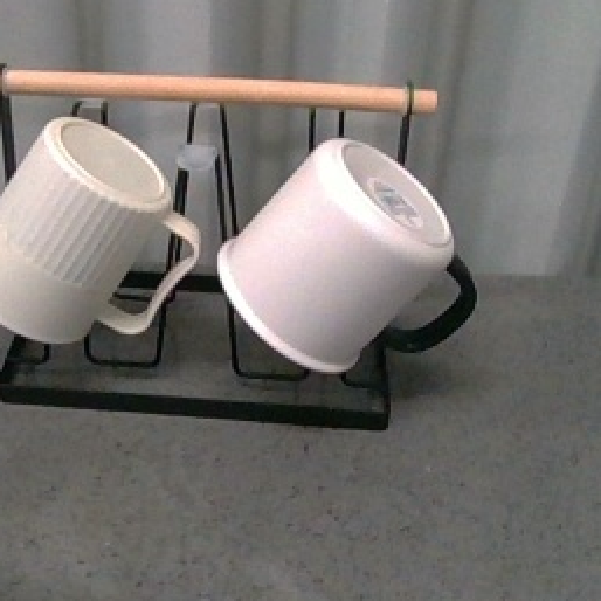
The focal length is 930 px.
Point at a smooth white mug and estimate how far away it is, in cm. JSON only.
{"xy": [85, 202], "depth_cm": 44.9}
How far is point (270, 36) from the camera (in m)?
0.641
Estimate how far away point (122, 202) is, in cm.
45.3
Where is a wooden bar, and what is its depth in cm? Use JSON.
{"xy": [22, 80], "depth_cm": 51.5}
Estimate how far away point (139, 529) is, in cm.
46.0
